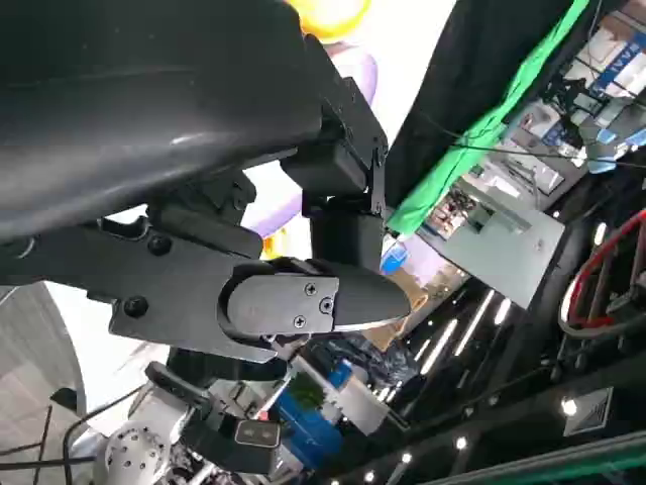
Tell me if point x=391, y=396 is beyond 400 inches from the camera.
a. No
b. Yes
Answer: a. No
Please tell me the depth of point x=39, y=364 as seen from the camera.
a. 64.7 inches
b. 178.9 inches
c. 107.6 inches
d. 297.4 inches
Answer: a. 64.7 inches
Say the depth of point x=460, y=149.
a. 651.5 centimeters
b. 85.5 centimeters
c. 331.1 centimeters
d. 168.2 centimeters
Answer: b. 85.5 centimeters
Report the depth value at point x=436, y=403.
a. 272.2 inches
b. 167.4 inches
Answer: b. 167.4 inches
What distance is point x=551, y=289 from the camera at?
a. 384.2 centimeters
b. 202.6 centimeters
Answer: a. 384.2 centimeters
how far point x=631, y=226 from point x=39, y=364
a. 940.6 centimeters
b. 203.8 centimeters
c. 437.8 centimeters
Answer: c. 437.8 centimeters
